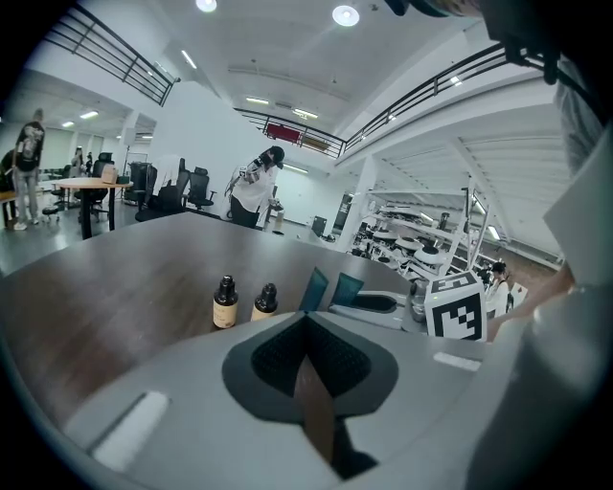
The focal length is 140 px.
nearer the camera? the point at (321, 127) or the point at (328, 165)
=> The point at (328, 165)
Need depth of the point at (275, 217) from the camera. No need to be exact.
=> 19 ft
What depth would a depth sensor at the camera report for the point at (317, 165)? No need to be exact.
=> 16 ft
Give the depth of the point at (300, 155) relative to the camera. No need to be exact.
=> 15 ft
